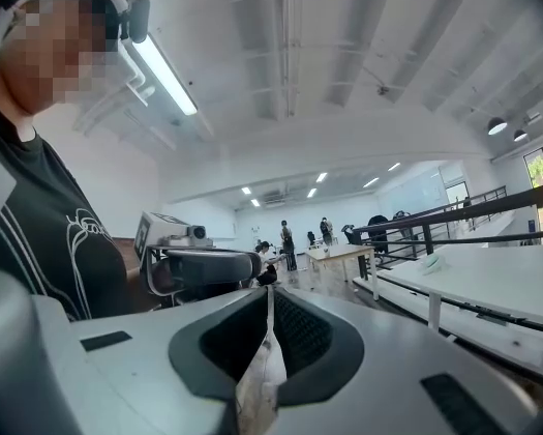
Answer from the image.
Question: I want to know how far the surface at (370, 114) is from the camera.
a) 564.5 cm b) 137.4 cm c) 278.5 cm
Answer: c) 278.5 cm

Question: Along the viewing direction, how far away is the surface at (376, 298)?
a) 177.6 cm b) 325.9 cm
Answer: a) 177.6 cm

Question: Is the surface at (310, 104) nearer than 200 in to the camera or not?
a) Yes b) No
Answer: a) Yes

